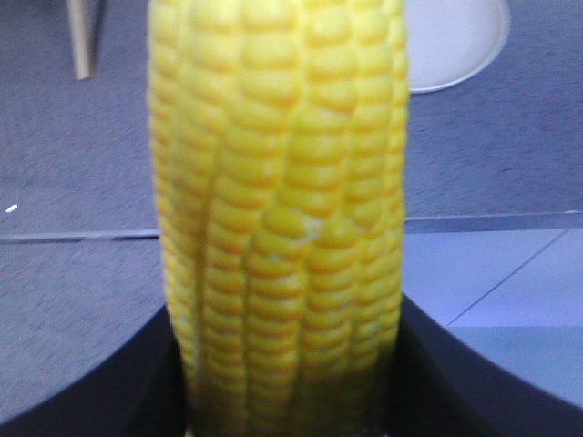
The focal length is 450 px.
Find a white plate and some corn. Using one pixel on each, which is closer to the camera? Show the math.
White plate: at (456, 36), depth ≈ 52.8 cm
Corn: at (278, 97), depth ≈ 7.3 cm
Depths: 7.3 < 52.8
Closer: corn
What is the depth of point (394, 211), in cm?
8.7
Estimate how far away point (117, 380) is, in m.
0.079
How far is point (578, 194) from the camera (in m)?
0.434
